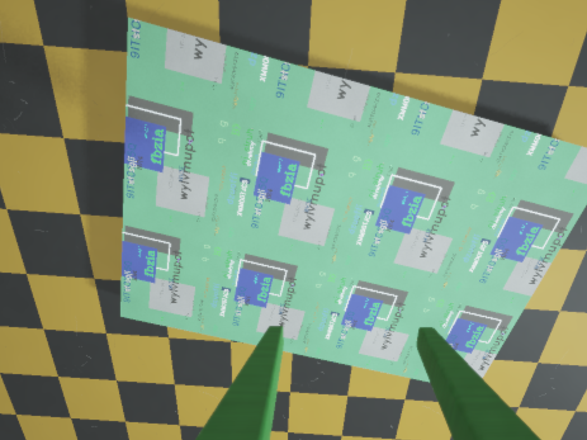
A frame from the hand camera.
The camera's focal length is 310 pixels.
Measured at the fingertips, my distance to the book located at (331, 208) is 3 inches.
Taken left-right from the claw, the point at (221, 39) is located 2 inches to the left.
In this image, the point at (118, 150) sits on the gripper's left.
In the gripper's forward direction, the gap from the tips to the point at (118, 150) measures 4 inches.
